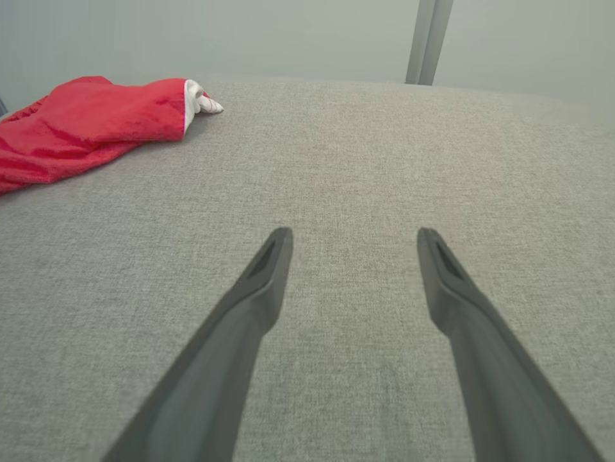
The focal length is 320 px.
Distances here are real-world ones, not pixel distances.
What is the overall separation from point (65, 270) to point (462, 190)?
0.255 m

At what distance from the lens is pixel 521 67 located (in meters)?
0.638

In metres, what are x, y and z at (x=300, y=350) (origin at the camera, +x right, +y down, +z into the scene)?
(-0.003, 0.057, 0.152)

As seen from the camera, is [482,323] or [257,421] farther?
[257,421]

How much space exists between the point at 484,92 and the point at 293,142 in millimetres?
263

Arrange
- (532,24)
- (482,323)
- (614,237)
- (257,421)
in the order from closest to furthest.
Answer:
(482,323)
(257,421)
(614,237)
(532,24)

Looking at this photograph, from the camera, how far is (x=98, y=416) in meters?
0.139

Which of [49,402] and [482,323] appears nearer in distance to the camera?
[482,323]

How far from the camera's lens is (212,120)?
0.963 feet

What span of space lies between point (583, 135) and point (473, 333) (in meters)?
0.350

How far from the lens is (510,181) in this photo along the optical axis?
22.8 centimetres

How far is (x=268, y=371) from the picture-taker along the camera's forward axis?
0.484 ft

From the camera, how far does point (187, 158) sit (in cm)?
25.0

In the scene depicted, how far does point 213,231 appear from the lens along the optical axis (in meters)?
0.199

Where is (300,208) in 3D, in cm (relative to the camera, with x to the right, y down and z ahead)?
(-0.5, -1.5, 21.2)

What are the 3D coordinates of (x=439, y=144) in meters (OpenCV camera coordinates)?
(0.117, -0.077, 0.265)

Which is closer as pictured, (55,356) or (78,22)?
(55,356)

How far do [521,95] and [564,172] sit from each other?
0.579 feet

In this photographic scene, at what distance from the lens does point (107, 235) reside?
200mm

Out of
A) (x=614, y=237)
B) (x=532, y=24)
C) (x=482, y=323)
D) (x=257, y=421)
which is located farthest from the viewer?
(x=532, y=24)

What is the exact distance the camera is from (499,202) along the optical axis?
212 millimetres

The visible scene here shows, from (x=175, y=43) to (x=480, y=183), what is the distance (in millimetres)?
637
